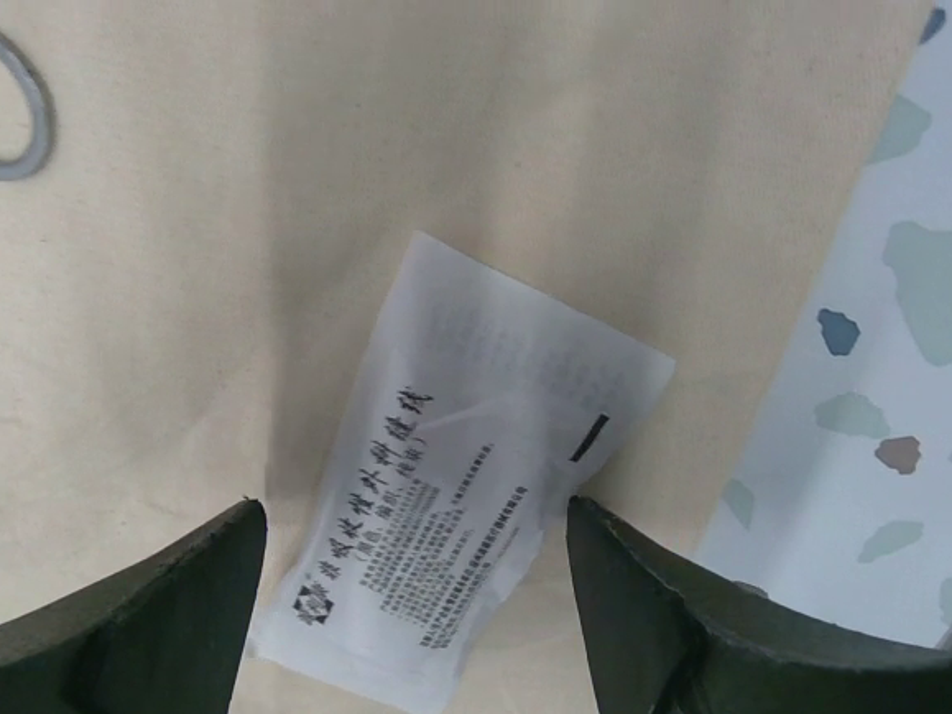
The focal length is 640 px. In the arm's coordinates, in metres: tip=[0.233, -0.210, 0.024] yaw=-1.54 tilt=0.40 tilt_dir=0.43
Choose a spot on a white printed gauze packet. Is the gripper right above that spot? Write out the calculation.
White printed gauze packet: pixel (467, 543)
Going straight down, the gripper lands at: (422, 491)
Offset right in the picture ≈ 0.012 m
Offset up in the picture ≈ -0.015 m
Picture right, in the arm's axes = (cos(yaw), sin(yaw)) = (cos(-1.54), sin(-1.54)) = (0.031, -1.000)
Picture up, in the arm's axes = (-sin(yaw), cos(yaw)) = (1.000, 0.031)
Move = offset right × picture right + offset up × picture up = 0.012 × (0.031, -1.000) + (-0.015) × (1.000, 0.031) = (-0.015, -0.012) m
New position = tip + move = (0.233, -0.210) + (-0.015, -0.012) = (0.218, -0.222) m
Length of the move = √((-0.015)² + (-0.012)²) = 0.019 m
Lined up (within 0.02 m)? 0.019 < 0.02, so yes
